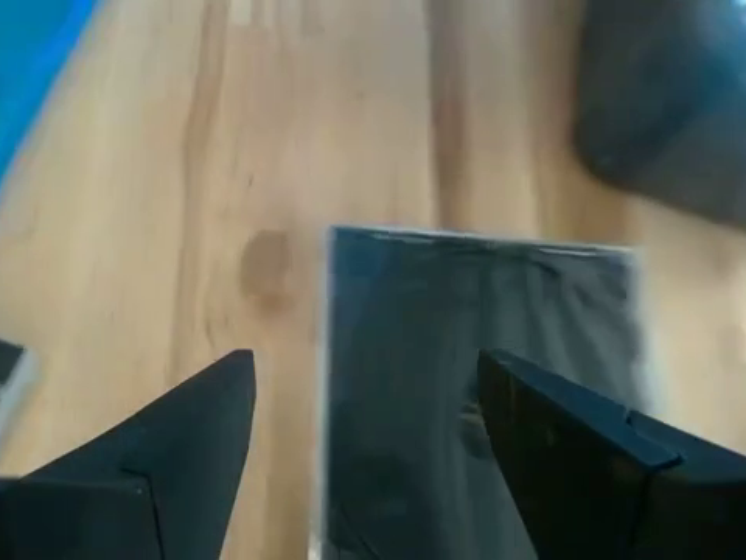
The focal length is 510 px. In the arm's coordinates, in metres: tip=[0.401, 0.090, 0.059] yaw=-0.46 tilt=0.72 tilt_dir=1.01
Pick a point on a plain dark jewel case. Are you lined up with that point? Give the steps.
Plain dark jewel case: at (409, 374)
Spot straight below the gripper: (340, 403)
Offset right in the image ≈ 0.024 m
Offset up in the image ≈ 0.010 m
Image right, in the arm's axes = (cos(yaw), sin(yaw)) = (cos(-0.46), sin(-0.46)) = (0.896, -0.444)
Image up, in the arm's axes = (-sin(yaw), cos(yaw)) = (0.444, 0.896)
Move = offset right × image right + offset up × image up = 0.024 × (0.896, -0.444) + 0.010 × (0.444, 0.896) = (0.026, -0.002) m
New position = tip + move = (0.401, 0.090) + (0.026, -0.002) = (0.427, 0.088) m
Length of the move = √(0.026² + (-0.002)²) = 0.026 m
Lined up (within 0.02 m)? 0.026 ≥ 0.02, so no
